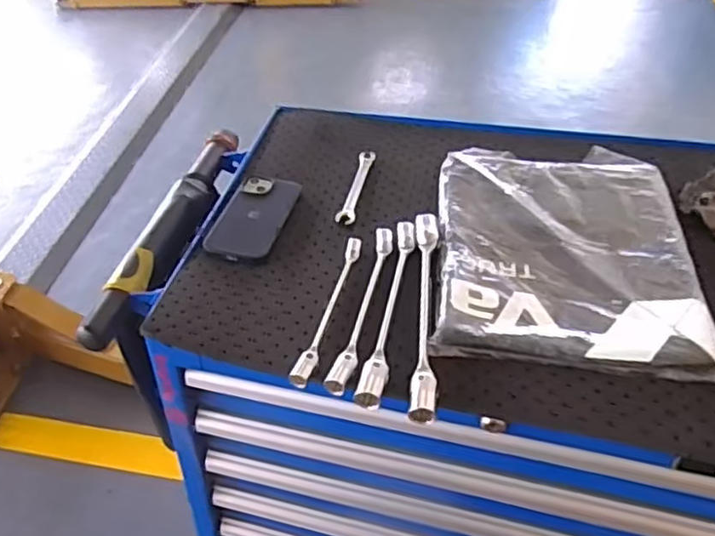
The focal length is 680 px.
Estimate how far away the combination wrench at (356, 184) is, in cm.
82.0
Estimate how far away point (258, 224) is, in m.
0.781
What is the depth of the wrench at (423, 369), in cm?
65.0
